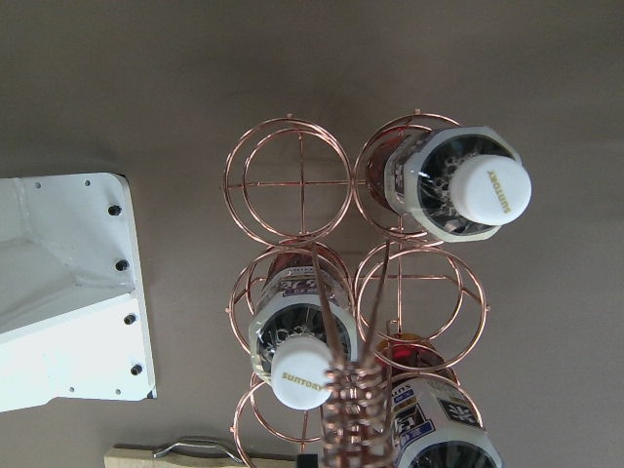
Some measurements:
What's the range from the camera to point column 56, row 290 (centimetres)? 46.9
From this vantage point, how far off is point column 487, row 191 (centimetres)? 20.4
Could you estimate how far point column 129, row 160 is from the camera (centimetres)? 47.5
How far off is point column 455, row 30 from whoever took this picture (centimetres)? 40.1
Looking at this photo, what's the depth of point column 241, row 133 (centimetres)? 45.0
Tell me the distance from the viewpoint to point column 551, row 298. Give it in centimetres. 43.2
